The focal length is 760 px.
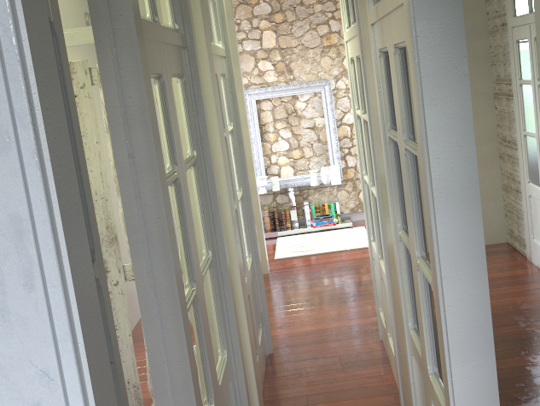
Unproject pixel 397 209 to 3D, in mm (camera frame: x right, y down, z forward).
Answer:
(555, 30, 3269)

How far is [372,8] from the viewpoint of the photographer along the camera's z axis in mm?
3169

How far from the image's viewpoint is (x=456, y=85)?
211cm

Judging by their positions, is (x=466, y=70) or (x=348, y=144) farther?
(x=348, y=144)

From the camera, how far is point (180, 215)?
277cm

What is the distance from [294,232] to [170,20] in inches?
242

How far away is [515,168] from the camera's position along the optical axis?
677 centimetres

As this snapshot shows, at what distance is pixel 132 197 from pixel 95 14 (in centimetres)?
52

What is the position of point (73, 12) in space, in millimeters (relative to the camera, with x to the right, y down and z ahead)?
(-1491, -1453, 5889)

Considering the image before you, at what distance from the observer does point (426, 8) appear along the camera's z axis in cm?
208

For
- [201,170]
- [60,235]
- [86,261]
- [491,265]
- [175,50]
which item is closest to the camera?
[60,235]

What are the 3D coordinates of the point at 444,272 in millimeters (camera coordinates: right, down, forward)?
(517, 205, 2206)

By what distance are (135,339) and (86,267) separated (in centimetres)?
521

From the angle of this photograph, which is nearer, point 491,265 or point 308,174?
point 491,265

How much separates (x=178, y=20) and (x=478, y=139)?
4.74m

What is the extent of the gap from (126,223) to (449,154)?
3.12ft

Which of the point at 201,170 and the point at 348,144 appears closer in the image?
the point at 201,170

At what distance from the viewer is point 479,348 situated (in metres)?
2.24

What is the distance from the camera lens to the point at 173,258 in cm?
224

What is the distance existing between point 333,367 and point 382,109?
2244 millimetres

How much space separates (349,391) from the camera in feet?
15.0

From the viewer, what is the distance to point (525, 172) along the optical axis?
646 cm

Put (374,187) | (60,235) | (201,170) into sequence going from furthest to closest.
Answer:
(374,187)
(201,170)
(60,235)
